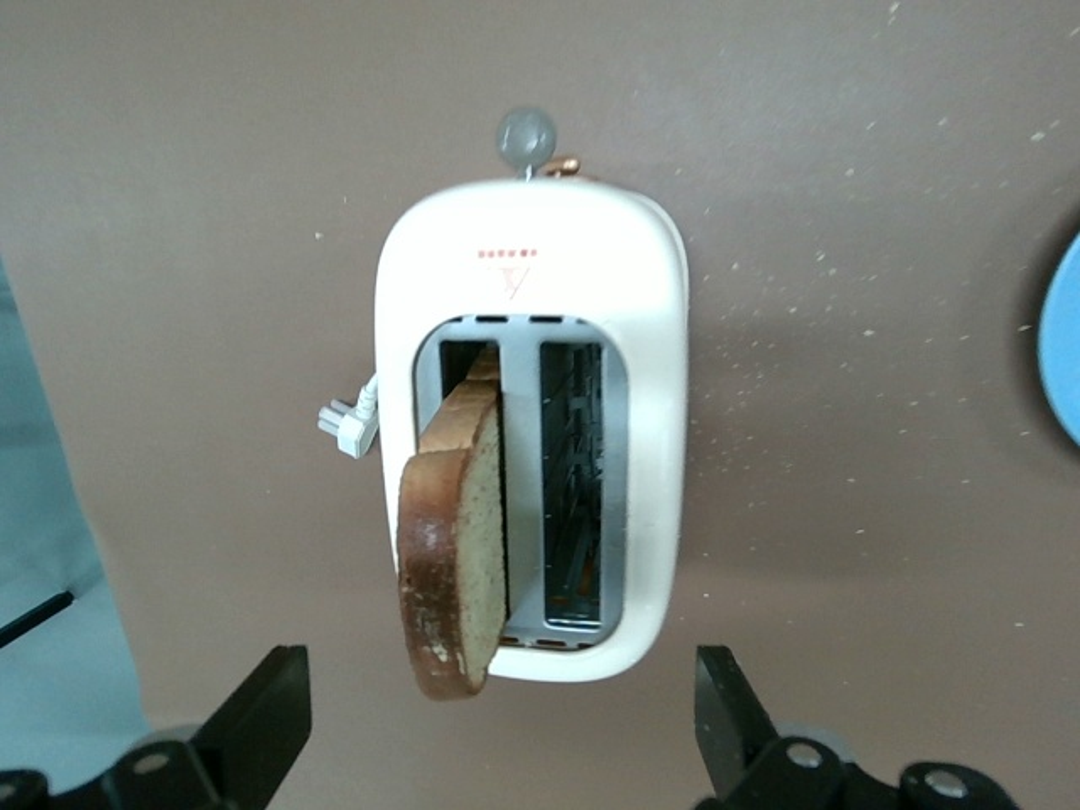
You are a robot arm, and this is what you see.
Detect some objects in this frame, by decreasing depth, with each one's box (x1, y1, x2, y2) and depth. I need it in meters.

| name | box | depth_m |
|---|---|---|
| white toaster | [375, 132, 688, 682] | 0.247 |
| bread slice | [397, 356, 506, 700] | 0.206 |

